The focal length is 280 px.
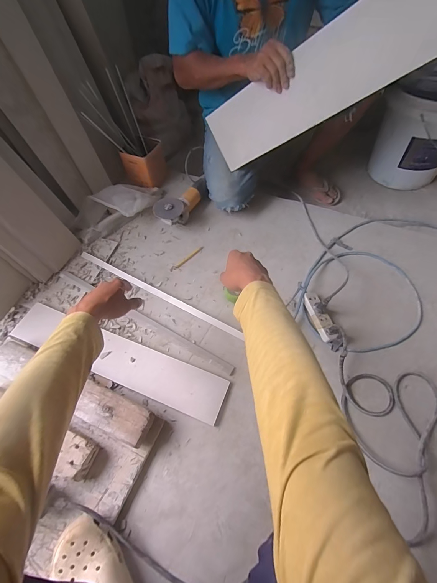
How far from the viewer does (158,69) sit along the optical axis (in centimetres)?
118.8

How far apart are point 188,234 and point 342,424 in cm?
78.8

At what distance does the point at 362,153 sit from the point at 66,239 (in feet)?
3.776

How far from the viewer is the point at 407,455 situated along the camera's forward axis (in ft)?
1.914

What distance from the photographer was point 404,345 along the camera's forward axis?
715 mm

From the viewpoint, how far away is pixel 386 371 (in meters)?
0.697

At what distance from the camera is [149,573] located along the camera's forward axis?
0.520 m

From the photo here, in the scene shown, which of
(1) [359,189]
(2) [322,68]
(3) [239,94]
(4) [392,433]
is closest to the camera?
(4) [392,433]

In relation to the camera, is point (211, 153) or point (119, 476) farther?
point (211, 153)

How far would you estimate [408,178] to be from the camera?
106.5 cm

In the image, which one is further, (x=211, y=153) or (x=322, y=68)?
(x=211, y=153)

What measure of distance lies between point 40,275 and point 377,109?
4.094 ft

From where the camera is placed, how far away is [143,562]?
526mm

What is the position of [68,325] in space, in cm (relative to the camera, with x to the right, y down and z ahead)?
(-21.3, 4.8, 40.1)

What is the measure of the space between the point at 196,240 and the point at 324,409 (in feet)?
2.434

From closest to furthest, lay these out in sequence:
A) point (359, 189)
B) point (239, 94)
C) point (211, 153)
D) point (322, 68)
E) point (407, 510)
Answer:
point (407, 510)
point (322, 68)
point (239, 94)
point (211, 153)
point (359, 189)

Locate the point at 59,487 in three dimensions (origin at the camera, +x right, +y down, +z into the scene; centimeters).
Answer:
(-32.4, 40.0, 57.5)

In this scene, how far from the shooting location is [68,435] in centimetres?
57.7

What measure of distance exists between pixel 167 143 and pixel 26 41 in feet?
1.784

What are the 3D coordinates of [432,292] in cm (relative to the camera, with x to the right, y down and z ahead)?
(61.3, 0.2, 80.6)

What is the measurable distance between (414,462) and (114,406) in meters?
0.634

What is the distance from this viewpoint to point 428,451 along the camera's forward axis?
59.9cm

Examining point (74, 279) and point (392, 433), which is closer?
point (392, 433)
